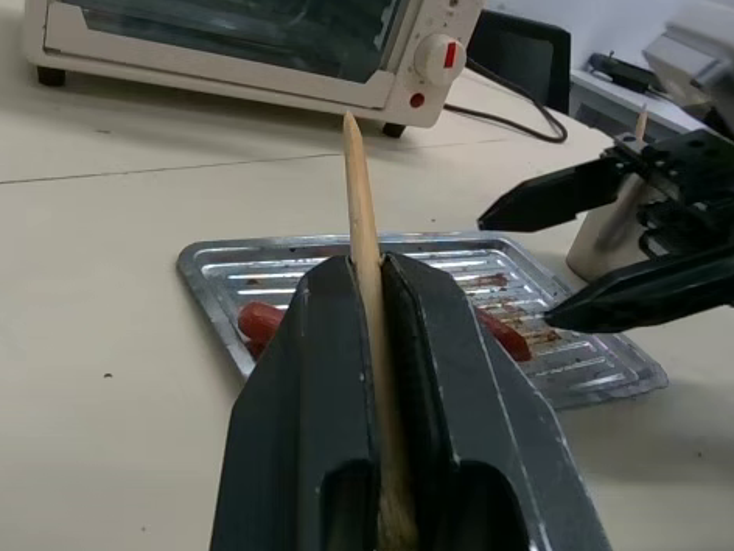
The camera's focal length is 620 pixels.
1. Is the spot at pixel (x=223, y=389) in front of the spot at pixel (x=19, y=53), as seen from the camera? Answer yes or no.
Yes
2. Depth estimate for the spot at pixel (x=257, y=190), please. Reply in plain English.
Its depth is about 346 mm.
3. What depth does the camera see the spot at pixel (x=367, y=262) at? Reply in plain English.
The spot at pixel (x=367, y=262) sits about 97 mm away.
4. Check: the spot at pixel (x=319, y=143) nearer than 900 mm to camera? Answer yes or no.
Yes
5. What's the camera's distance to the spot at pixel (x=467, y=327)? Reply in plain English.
I'd say 76 mm.
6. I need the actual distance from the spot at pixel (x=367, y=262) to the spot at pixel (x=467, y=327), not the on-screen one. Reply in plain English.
approx 26 mm
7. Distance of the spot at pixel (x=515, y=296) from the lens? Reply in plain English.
I'd estimate 351 mm.
